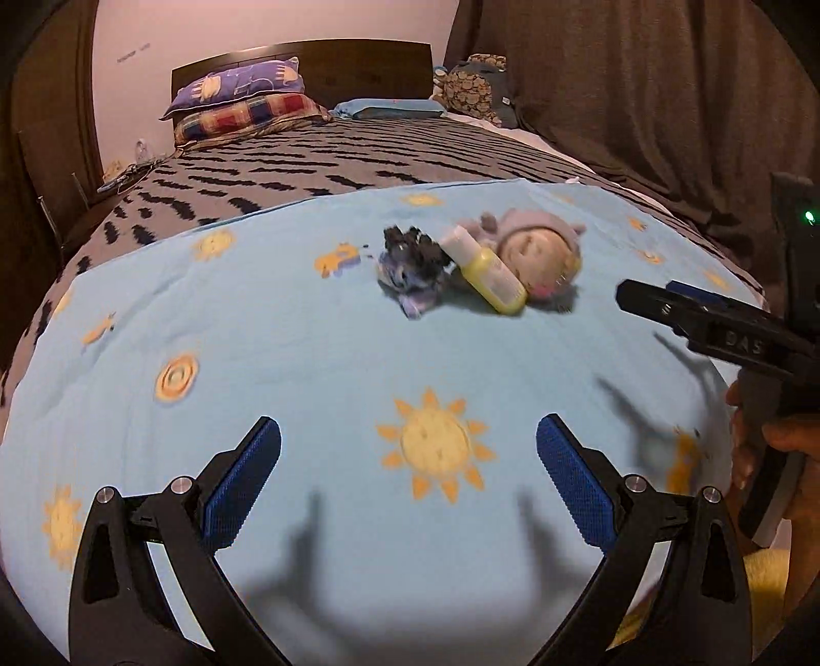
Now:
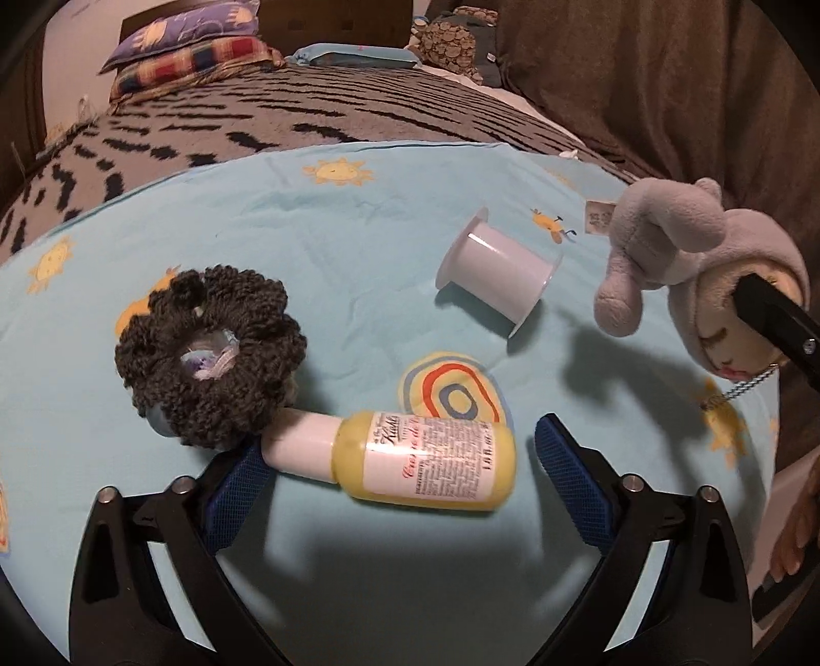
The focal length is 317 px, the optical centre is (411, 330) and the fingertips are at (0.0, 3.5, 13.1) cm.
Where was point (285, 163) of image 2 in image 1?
[386, 194]
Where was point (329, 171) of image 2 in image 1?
[417, 200]
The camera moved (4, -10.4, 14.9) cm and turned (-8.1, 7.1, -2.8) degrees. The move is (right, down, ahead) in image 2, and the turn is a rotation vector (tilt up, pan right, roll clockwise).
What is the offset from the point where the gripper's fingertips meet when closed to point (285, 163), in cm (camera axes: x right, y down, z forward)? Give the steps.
Match in image 1: (386, 194)
Lens distortion: too large to triangulate
Estimated depth ~ 24.0 cm
Right of the camera ~ -11.3 cm
Down from the camera ~ -15.0 cm
Offset = (right, down, depth) - fingertips = (-11.3, -15.0, 24.0) - (0.0, 3.5, 13.1) = (-11.3, -18.5, 10.9) cm
Would closing now pinch that exact spot? no
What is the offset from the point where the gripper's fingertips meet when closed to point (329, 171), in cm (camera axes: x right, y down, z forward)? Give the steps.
Match in image 1: (417, 200)
Lens distortion: too large to triangulate
Estimated depth ~ 23.5 cm
Right of the camera ~ -6.9 cm
Down from the camera ~ -13.2 cm
Offset = (right, down, depth) - fingertips = (-6.9, -13.2, 23.5) - (0.0, 3.5, 13.1) = (-6.9, -16.7, 10.4) cm
Would closing now pinch that exact spot? no
